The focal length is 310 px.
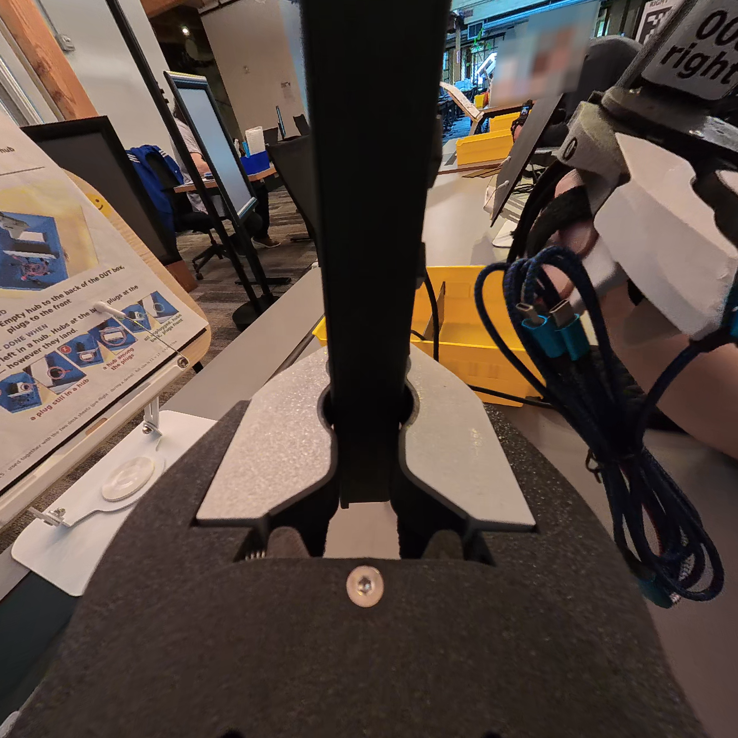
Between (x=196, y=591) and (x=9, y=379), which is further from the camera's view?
(x=9, y=379)

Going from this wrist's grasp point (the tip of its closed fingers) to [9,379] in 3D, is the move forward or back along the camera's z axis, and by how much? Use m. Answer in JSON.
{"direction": "forward", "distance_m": 0.111}

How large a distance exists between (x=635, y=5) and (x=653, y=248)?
263.36 inches

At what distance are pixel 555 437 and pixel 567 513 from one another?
13.60 inches

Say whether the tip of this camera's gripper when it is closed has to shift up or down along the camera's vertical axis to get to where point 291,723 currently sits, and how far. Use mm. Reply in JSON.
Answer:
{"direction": "down", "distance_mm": 51}

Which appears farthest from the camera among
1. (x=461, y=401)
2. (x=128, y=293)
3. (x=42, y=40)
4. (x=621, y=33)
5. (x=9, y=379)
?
(x=621, y=33)

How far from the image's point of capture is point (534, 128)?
668 mm

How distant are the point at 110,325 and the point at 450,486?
0.38 m

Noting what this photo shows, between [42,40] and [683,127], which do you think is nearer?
[683,127]

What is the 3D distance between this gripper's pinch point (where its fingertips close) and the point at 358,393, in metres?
0.06

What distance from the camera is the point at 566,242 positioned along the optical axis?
13.4 centimetres

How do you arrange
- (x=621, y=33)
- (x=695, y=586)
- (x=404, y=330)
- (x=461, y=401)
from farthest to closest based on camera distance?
(x=621, y=33) > (x=695, y=586) > (x=461, y=401) > (x=404, y=330)

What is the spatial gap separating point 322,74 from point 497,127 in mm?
2828

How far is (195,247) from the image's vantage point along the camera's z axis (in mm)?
3978

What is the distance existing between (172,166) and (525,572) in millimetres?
3982

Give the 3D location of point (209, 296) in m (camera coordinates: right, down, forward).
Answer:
(-1.404, -0.634, 2.722)

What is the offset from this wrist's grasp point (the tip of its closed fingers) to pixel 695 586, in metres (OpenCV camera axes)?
(0.248, 0.173, 0.090)

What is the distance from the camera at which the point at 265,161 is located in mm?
2143

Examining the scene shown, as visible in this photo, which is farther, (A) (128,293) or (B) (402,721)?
(A) (128,293)

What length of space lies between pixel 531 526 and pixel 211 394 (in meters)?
0.55

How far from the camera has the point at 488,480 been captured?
0.234 feet

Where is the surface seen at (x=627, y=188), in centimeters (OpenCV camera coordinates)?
(8.5, -6.0, 10.2)

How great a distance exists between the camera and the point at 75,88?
2.01 metres

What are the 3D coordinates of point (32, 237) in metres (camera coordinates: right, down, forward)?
(-0.305, -0.119, 0.281)

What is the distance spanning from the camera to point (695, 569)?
0.378ft

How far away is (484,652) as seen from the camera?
0.04 metres

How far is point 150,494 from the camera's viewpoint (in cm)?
6.6
